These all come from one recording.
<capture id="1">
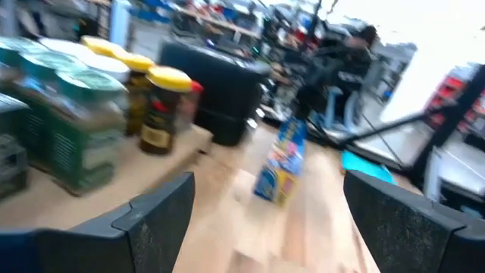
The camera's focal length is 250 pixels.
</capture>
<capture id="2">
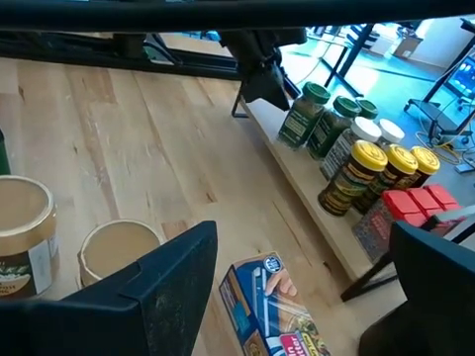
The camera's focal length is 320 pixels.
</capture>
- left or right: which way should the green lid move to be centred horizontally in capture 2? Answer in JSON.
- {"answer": "left"}
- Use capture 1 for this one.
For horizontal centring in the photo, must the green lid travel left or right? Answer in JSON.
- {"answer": "right"}
